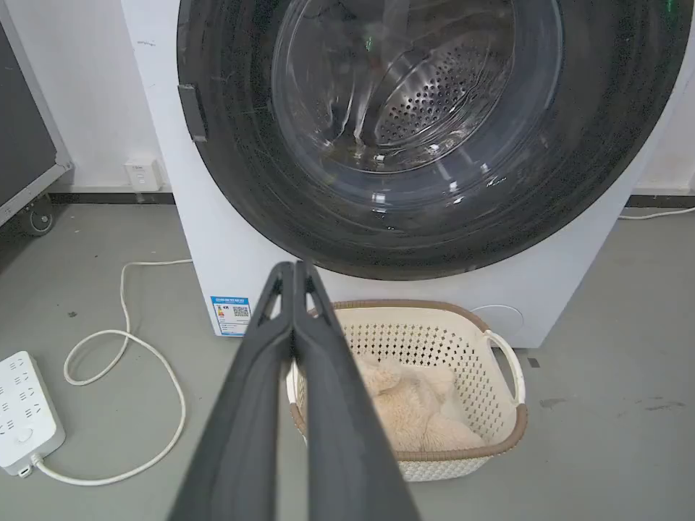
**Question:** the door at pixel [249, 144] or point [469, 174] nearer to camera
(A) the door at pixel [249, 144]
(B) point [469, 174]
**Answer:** A

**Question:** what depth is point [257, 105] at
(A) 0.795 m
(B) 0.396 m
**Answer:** B

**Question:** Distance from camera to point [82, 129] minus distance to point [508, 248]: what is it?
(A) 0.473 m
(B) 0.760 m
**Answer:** A

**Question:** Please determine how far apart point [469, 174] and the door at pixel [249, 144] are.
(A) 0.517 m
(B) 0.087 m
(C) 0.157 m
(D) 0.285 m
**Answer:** D

